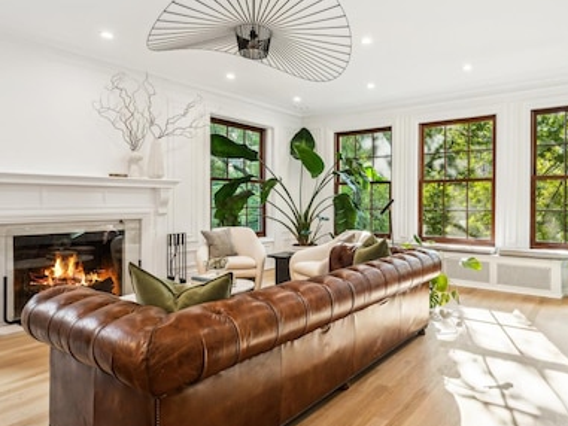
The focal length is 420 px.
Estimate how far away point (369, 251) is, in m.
3.252
